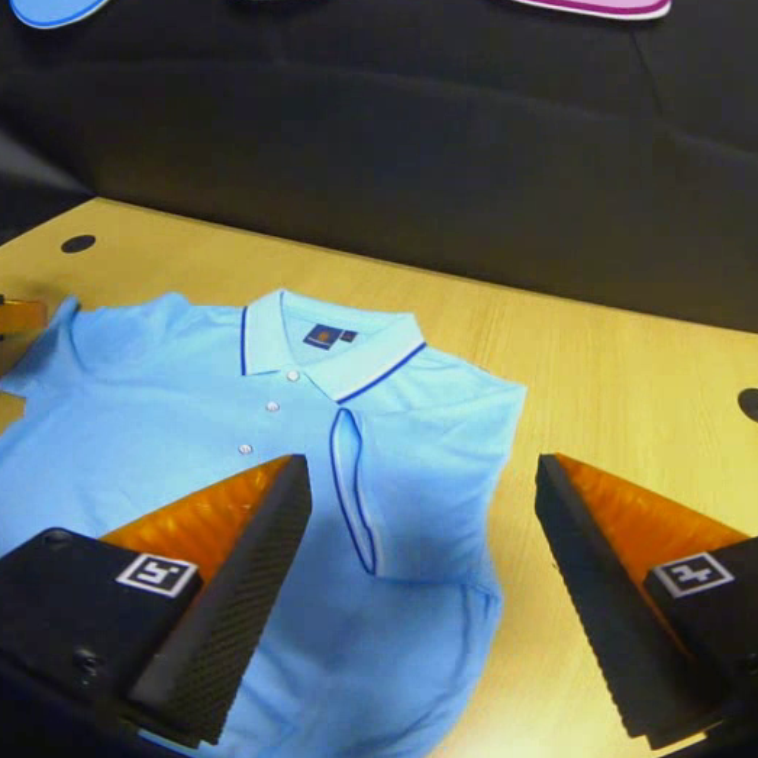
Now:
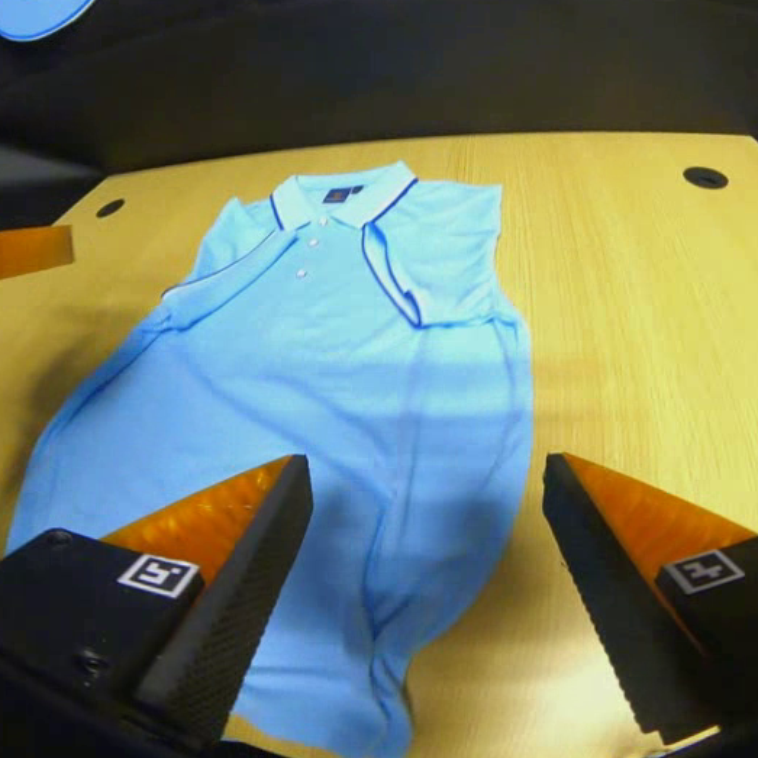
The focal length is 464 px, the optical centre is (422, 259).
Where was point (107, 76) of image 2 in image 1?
[109, 95]
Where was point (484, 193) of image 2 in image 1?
[503, 393]
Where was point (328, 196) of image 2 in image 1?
[311, 334]
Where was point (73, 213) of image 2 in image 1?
[44, 231]
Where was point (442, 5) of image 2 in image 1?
[527, 122]
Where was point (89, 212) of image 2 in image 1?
[56, 239]
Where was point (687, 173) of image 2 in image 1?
[743, 396]
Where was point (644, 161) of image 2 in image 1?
[699, 370]
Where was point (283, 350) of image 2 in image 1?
hidden
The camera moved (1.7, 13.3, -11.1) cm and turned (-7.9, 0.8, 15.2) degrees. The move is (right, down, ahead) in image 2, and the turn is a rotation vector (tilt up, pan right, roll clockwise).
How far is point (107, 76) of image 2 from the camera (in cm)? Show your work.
Same point in image 1: (109, 95)
Lens distortion: too large to triangulate
Estimated depth ≈ 54.0 cm
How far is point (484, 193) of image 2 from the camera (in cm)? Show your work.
Same point in image 1: (503, 393)
Lens distortion: too large to triangulate
Estimated depth ≈ 50.1 cm
